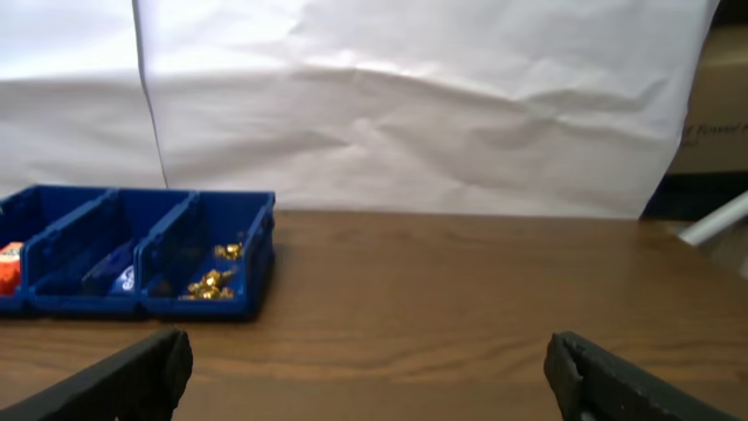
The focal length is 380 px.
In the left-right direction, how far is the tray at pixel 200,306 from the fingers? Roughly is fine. Left: 17 centimetres
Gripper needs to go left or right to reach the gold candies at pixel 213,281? Left
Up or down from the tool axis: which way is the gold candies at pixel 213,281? Down
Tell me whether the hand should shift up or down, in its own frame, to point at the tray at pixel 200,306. Down
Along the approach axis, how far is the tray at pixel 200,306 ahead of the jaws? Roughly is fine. Approximately 20 centimetres
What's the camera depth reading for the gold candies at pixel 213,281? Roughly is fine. Approximately 42 centimetres
